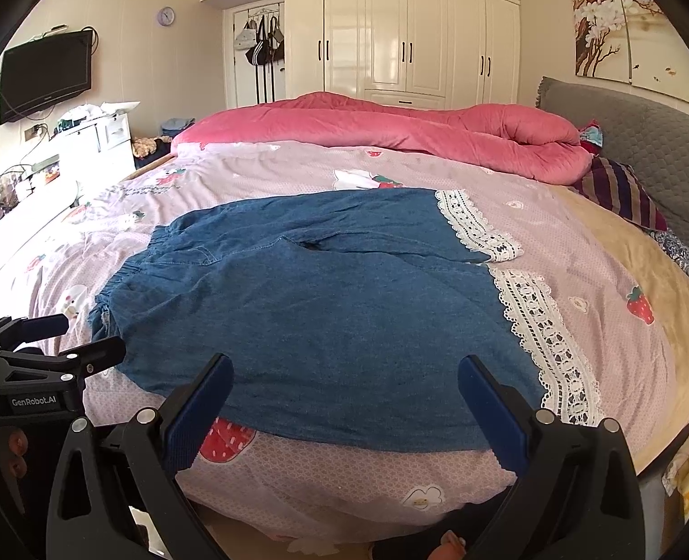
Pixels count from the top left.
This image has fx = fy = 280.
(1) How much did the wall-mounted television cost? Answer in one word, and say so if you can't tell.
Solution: Unknown
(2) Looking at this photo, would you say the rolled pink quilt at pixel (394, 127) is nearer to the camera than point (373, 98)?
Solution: yes
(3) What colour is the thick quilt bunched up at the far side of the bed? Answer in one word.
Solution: Pink
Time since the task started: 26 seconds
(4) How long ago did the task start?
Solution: The task started 26 seconds ago.
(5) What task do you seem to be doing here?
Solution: I seem to be folding a pair of trousers with lace hems on a bed.
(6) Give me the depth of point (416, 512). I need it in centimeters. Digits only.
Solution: 13.1
